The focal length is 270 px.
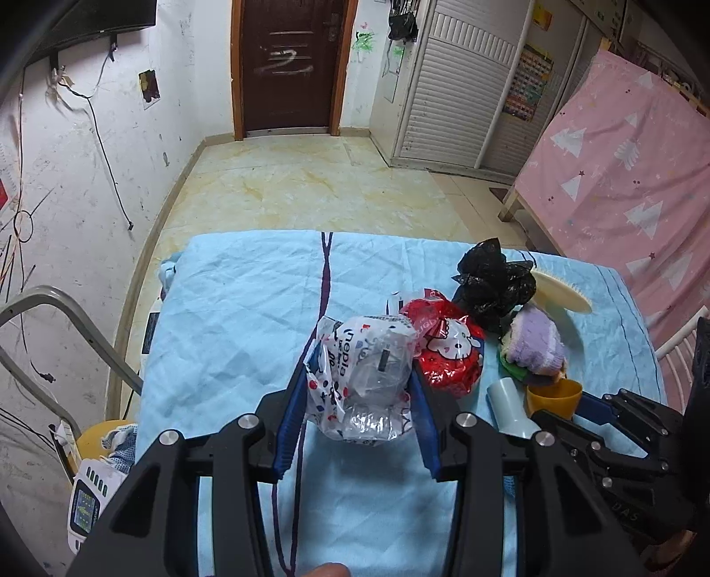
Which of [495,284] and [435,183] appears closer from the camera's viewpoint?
[495,284]

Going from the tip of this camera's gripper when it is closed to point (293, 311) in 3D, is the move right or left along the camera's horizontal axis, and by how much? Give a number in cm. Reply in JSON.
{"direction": "left", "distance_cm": 4.1}

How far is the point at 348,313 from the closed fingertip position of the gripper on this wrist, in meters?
0.058

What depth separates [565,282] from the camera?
0.173 metres

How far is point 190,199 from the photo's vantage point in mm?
1370

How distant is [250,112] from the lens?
68.01 inches

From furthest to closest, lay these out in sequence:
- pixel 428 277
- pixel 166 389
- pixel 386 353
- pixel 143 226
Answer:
pixel 143 226
pixel 428 277
pixel 166 389
pixel 386 353

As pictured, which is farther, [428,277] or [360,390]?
[428,277]

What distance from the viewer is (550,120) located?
1.470 metres

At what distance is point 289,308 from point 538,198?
67.05 inches

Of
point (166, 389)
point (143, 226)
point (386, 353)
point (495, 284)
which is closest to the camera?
point (386, 353)

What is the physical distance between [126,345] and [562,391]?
1292mm

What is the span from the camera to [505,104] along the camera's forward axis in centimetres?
141.5

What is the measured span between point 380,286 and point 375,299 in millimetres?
12

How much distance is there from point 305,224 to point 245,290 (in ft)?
4.053

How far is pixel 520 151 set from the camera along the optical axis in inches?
70.49

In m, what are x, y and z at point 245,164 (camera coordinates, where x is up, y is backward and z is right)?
(0.969, -1.630, -0.781)

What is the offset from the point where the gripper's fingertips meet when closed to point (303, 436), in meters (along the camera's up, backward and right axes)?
(-0.037, -0.002, -0.028)

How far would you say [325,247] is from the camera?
20.9 centimetres

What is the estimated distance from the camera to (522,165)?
6.327 ft

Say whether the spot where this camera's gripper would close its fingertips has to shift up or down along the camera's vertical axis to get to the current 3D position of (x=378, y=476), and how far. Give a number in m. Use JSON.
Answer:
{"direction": "down", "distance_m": 0.058}

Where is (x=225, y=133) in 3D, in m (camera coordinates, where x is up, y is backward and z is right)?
(1.440, -1.794, -1.118)

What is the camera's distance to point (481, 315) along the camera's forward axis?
17.6 centimetres

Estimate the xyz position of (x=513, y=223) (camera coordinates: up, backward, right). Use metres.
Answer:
(0.563, -1.659, 1.122)

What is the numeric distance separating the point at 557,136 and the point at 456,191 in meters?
0.869

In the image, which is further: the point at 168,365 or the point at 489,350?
the point at 489,350

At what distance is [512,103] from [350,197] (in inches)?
60.28
